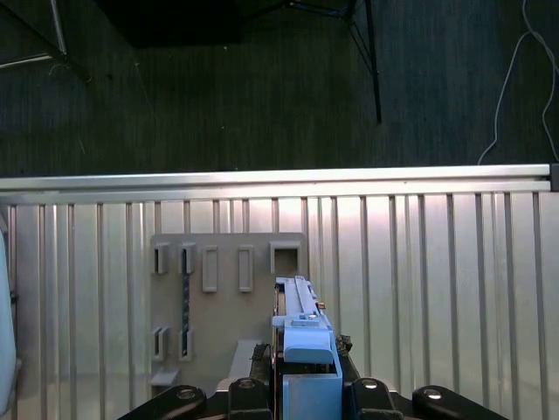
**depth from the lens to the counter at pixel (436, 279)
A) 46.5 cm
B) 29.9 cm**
A

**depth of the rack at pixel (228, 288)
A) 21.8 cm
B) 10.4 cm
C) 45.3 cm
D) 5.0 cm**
C

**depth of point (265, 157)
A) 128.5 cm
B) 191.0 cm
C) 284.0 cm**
A

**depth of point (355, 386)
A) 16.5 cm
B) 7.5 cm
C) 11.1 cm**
C

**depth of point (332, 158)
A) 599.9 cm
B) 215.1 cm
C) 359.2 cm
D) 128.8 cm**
D

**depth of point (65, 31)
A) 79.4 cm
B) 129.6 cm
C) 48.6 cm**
B

